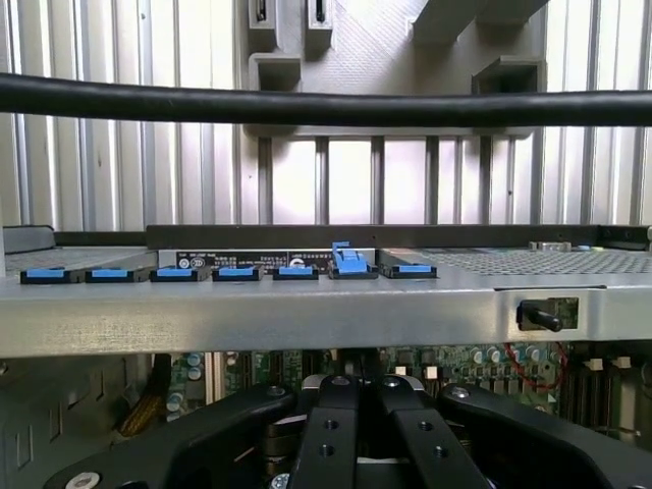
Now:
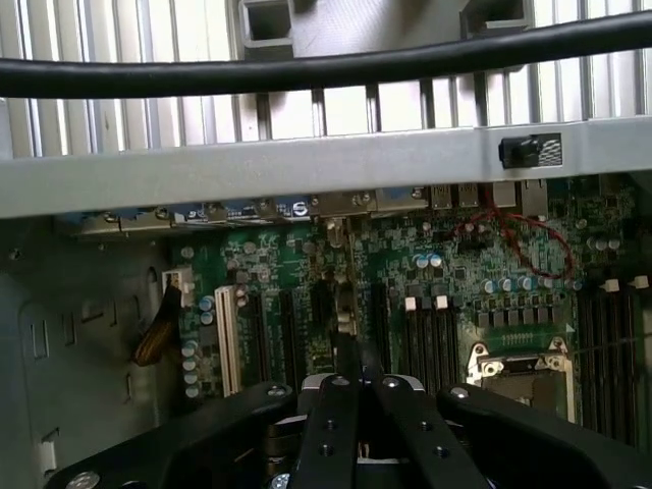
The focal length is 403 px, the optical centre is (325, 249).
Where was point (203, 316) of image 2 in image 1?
[191, 371]
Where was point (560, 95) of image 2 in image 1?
[563, 165]
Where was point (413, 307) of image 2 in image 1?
[403, 373]
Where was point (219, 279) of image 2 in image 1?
hidden
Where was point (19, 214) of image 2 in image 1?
[13, 354]
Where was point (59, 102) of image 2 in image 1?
[50, 134]
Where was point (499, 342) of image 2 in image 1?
hidden
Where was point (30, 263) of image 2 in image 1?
[18, 371]
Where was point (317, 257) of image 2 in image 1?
hidden
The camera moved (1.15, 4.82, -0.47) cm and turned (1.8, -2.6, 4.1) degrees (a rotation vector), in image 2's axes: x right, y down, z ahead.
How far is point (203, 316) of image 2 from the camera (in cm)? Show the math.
Match in image 1: (191, 371)
Lens distortion: small
Corrected for the turn = (191, 371) rotated by (-1.8, 2.6, -4.1) degrees = (219, 392)
Disparity in y = 392 − 316 = 76 px
Pixels from centre = 392 − 249 = 143 px
Depth = (focal length × move down − pixels from centre × move ahead) / disparity = (403 × 4.82 − 143 × (-0.47)) / 76 = (1942.46 − (-67.21)) / 76 = 2009.67 / 76 = 26.4 cm
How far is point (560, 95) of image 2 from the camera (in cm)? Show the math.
Match in image 1: (563, 165)
Lens distortion: small
Corrected for the turn = (563, 165) rotated by (-1.8, 2.6, -4.1) degrees = (580, 158)
Disparity in y = 158 − 95 = 63 px
Pixels from centre = 158 − 249 = -91 px
Depth = (focal length × move down − pixels from centre × move ahead) / disparity = (403 × 4.82 − (-91) × (-0.47)) / 63 = (1942.46 − 42.77) / 63 = 1899.69 / 63 = 30.2 cm
